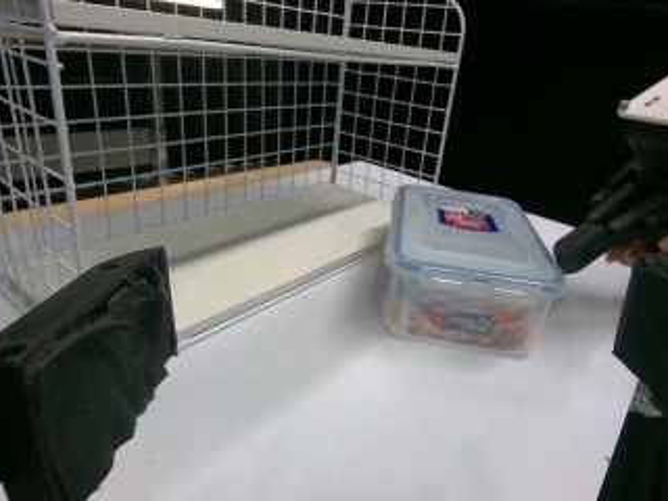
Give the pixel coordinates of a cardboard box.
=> No cardboard box in this image
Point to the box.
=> (468, 268)
